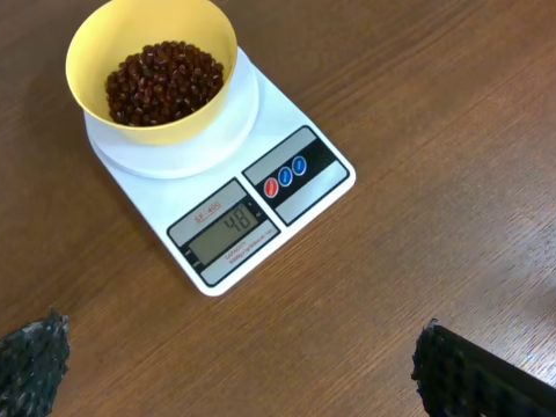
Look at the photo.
[request] Estimate how far the bowl at [86, 58] sits to the left or right of the gripper tips.
[reply] left: 0.117 m
[request] on the wrist cam picture how far up or down is the bowl at [86, 58] from where the fingers aim
[reply] up: 0.051 m
[request] what depth is the bowl at [86, 58] at
[reply] 0.273 m
